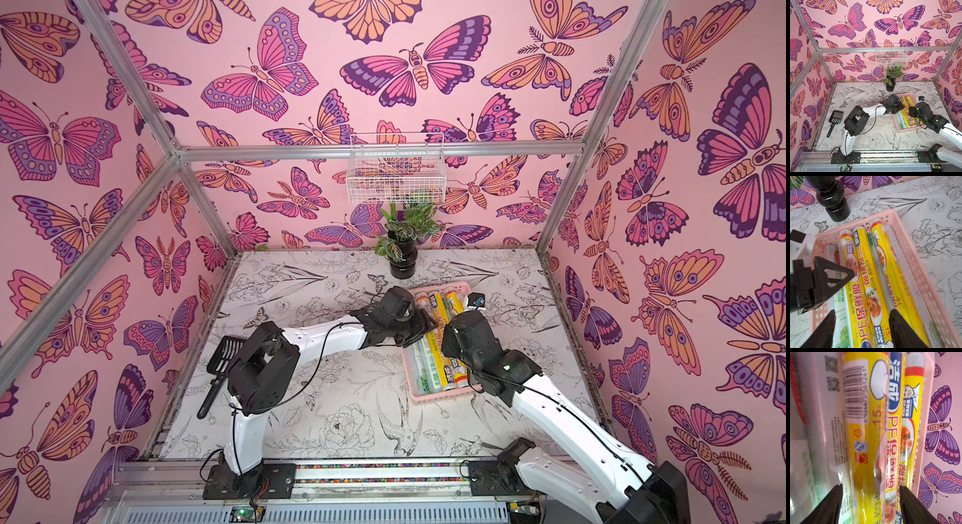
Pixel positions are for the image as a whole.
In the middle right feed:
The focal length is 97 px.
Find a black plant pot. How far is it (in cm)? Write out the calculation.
Location: (835, 202)
Edge pixels: (817, 201), (843, 187)
Size in the image = √((843 - 817)² + (201 - 187)²) = 30 px
Actual size ≈ 10.1 cm
Distance = focal length × actual size / size in the image = 97 × 10.1 / 30 = 32.7 cm
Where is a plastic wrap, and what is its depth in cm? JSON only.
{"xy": [866, 282], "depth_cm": 21.3}
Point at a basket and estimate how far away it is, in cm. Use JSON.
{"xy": [920, 268], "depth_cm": 20.0}
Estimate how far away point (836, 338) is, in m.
0.210
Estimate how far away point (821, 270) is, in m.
0.156
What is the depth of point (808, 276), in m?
0.144
